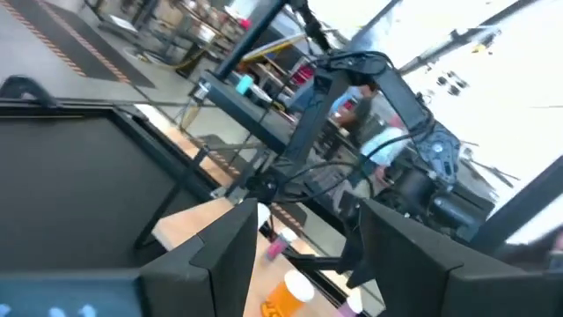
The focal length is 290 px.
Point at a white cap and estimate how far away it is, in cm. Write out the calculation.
Pixel: (300, 286)
Edge pixels: (286, 273), (311, 298)
Size in pixels = sqrt((311 - 286)^2 + (298 - 273)^2) = 35 px
True size: about 4.6 cm
Depth = focal length * true size / size in pixels = 290 * 4.6 / 35 = 38.1 cm
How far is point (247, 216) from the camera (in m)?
0.088
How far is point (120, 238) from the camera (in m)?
0.383
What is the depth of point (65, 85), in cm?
212.6
